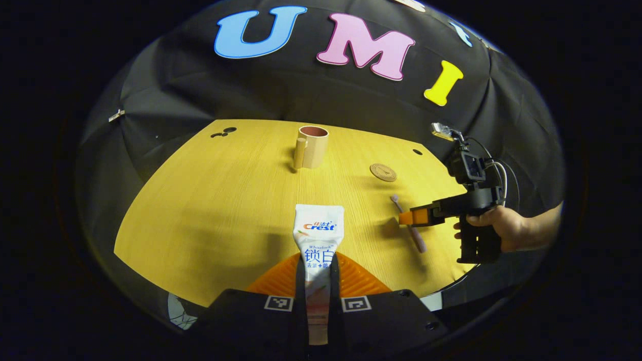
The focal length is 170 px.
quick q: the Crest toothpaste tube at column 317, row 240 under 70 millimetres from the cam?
No
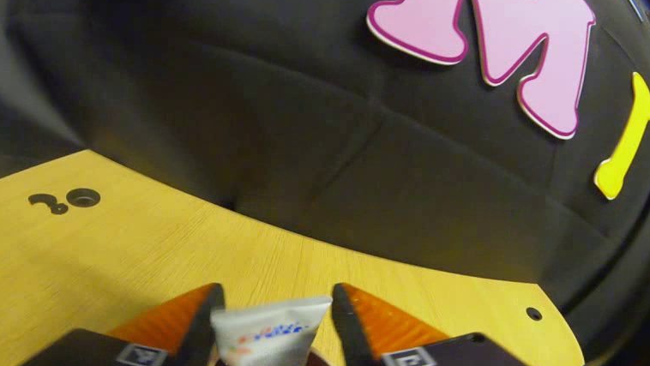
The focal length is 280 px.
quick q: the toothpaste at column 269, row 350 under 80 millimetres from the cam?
No
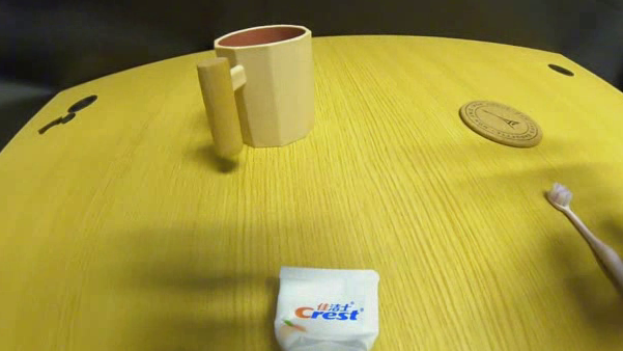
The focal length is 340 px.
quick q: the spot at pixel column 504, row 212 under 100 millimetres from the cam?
No
